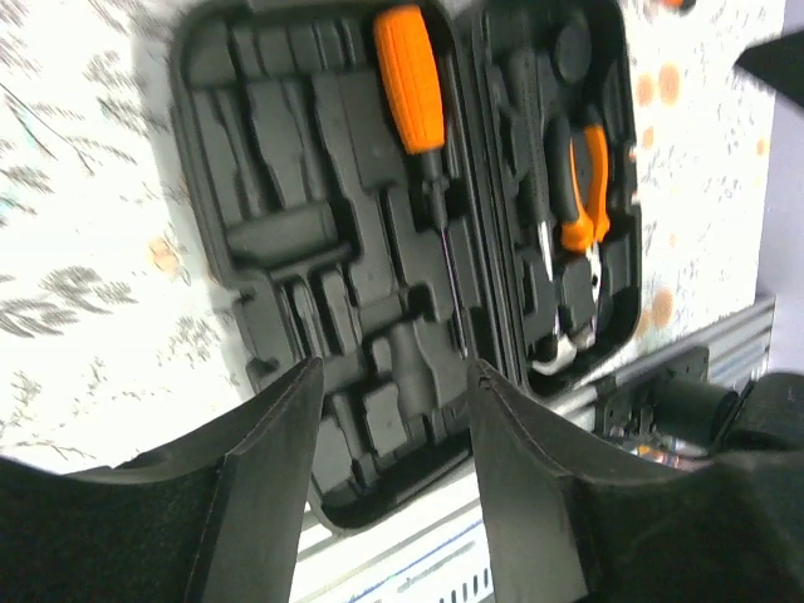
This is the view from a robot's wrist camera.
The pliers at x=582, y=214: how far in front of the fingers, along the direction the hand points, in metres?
0.178 m.

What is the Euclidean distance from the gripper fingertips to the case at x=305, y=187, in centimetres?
10.5 cm.

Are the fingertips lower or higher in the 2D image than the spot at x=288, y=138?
Lower.

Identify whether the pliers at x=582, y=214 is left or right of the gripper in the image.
Right.

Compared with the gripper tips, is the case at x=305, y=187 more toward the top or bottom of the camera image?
Top.

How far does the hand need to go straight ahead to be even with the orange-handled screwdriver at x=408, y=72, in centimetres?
15.0 cm.

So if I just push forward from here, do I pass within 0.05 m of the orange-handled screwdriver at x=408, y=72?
Yes.

